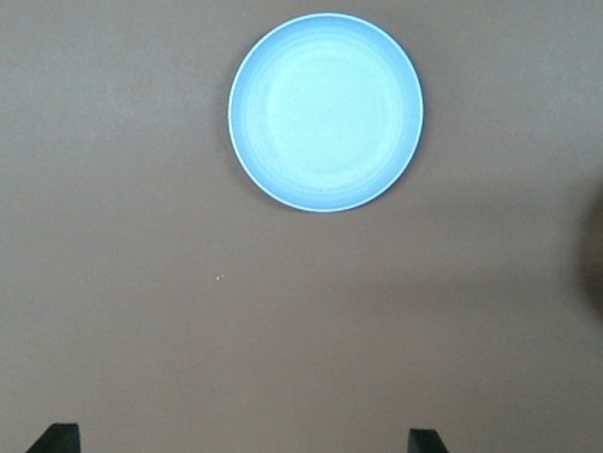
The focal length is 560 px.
Tell me how far into the scene the point at (155, 164) sits, measured from the camera.
a) 16.0 cm b) 31.3 cm c) 119.1 cm d) 61.0 cm
=> d) 61.0 cm
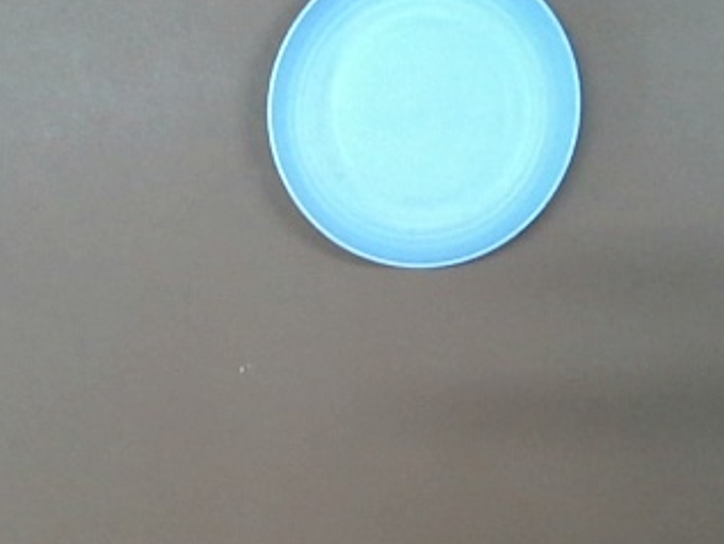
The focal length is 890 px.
Tell me how far into the scene the point at (387, 126) sits, measured from the camera.
a) 89.7 cm b) 59.7 cm
=> b) 59.7 cm
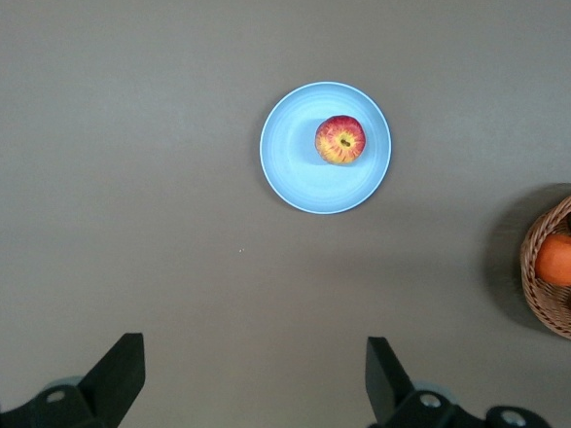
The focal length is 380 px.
Tell me how far into the scene the point at (385, 376) sits, measured from the camera.
a) 7.2 cm b) 12.0 cm
=> b) 12.0 cm
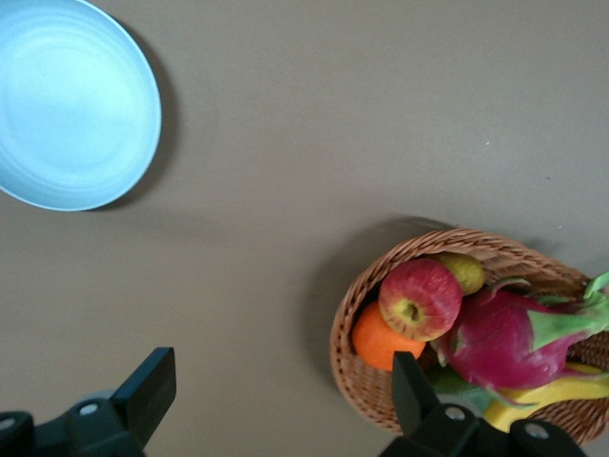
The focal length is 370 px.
Tell me how far into the scene the point at (89, 385) sits, measured from the camera.
a) 20.6 cm b) 44.6 cm
=> b) 44.6 cm
